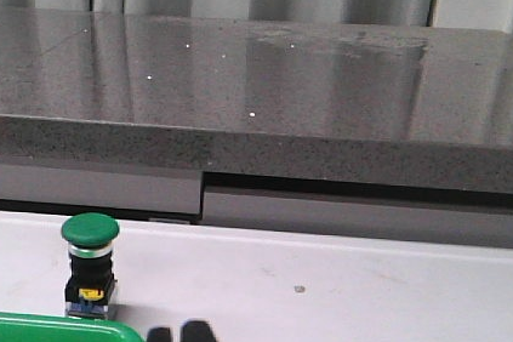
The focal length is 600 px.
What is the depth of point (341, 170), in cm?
51.0
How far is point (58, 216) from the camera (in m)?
0.569
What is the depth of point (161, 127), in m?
0.514
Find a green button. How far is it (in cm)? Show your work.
Pixel: (89, 229)
Endpoints: (62, 230), (118, 230)
Apparent size = 118 - 62 = 56 px
True size ≈ 3.6 cm
Distance = focal length * true size / apparent size = 600 * 3.6 / 56 = 38.6 cm
